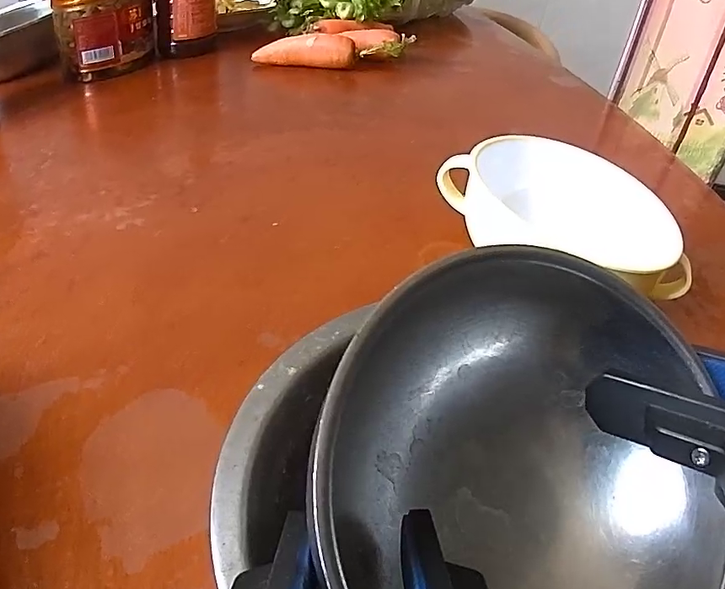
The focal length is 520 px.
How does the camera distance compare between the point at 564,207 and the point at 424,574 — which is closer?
the point at 424,574

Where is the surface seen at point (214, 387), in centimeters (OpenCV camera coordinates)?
(-5.6, 3.4, 18.8)

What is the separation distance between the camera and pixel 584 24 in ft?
4.439

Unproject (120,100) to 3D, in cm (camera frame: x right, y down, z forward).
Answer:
(-19.7, -17.0, 37.8)

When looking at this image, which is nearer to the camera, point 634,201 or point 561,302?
point 561,302

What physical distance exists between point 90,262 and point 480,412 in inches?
7.90

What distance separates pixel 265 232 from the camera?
0.258 metres

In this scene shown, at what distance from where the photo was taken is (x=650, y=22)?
4.483 feet

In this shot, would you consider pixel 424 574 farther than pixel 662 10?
No

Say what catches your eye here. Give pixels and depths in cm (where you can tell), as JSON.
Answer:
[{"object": "steel bowl", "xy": [503, 446], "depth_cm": 13.5}, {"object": "larger steel basin", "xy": [267, 471]}]

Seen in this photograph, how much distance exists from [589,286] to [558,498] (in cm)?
6.0

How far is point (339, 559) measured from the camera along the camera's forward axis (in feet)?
0.286

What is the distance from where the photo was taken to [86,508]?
14.6 centimetres

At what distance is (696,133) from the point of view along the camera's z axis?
5.743ft

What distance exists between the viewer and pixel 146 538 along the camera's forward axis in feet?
0.467

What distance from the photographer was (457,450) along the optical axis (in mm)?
130

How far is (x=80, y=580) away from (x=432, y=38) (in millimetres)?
622

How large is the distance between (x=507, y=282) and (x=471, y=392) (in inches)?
1.22
